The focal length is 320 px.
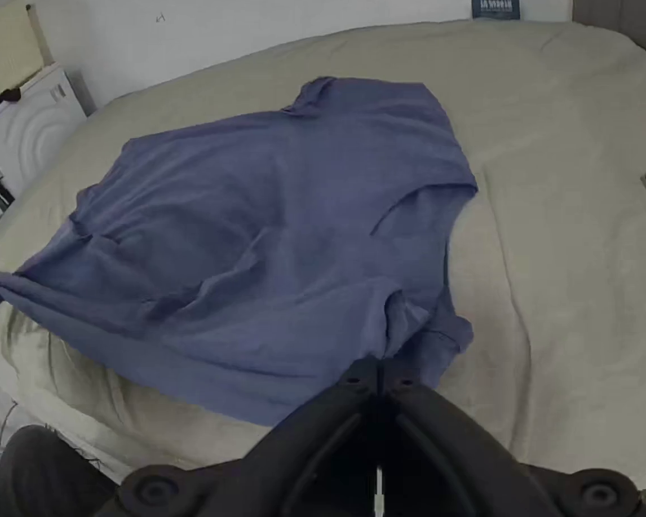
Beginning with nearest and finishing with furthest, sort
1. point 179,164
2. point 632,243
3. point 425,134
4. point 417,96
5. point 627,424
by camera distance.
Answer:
1. point 627,424
2. point 632,243
3. point 425,134
4. point 417,96
5. point 179,164

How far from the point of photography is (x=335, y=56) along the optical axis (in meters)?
0.670

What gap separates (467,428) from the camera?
6.6cm

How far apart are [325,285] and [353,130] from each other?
0.232 meters

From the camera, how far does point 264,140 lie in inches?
17.22

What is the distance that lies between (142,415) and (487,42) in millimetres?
864

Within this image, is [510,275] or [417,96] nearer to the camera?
[510,275]

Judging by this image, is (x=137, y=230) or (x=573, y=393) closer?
(x=573, y=393)

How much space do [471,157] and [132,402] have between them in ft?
1.402

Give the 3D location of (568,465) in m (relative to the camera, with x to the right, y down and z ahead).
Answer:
(0.139, 0.134, 0.130)

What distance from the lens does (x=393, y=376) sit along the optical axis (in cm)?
9.6

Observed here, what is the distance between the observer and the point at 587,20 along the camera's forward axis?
21.18 inches

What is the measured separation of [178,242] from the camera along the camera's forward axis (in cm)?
34.2

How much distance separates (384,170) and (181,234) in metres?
0.239

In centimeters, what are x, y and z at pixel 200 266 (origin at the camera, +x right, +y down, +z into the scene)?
(-12.5, 1.0, 31.5)

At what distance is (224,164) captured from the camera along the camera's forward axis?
424mm

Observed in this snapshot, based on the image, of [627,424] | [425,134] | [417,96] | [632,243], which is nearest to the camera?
[627,424]

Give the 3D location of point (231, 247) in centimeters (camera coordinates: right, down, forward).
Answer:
(-9.2, -0.9, 31.9)

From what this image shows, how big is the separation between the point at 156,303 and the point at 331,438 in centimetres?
26.3

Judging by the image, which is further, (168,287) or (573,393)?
(168,287)

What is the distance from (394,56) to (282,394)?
660 mm

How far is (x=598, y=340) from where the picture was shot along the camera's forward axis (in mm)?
164

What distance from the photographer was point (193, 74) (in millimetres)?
1014
